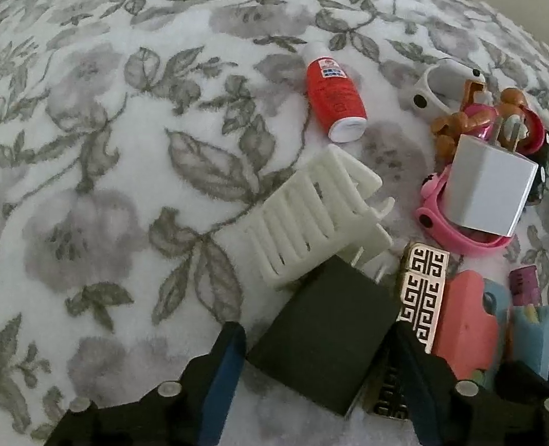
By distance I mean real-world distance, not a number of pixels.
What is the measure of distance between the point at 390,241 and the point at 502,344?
0.076 metres

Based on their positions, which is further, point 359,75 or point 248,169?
point 359,75

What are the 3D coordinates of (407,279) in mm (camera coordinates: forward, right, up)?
(126, 57, -24)

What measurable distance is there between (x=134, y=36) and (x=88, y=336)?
203mm

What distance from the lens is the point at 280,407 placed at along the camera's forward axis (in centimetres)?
11.4

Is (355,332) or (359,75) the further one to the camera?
(359,75)

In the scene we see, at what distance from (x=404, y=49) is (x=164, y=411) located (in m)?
0.262

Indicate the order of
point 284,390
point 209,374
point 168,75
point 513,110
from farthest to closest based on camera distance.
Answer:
point 168,75 → point 513,110 → point 284,390 → point 209,374

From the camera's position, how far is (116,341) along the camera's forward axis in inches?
4.69

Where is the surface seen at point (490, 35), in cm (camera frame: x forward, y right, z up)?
(24.4, 22.9, 21.9)

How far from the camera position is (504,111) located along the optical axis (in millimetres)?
142

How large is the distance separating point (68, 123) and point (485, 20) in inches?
16.91

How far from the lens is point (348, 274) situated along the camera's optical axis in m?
0.111

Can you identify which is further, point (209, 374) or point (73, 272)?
point (73, 272)

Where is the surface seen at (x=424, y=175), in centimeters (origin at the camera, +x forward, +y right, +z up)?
(16.1, 8.2, 2.8)

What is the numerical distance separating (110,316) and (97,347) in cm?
1.6

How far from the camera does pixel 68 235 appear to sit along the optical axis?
135 mm

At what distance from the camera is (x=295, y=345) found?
0.099 metres

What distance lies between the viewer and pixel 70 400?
0.106 m

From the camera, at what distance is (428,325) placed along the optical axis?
117mm

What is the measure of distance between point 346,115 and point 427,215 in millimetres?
63

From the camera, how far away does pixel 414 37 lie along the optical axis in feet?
0.691

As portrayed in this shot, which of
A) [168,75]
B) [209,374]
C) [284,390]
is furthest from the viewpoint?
[168,75]
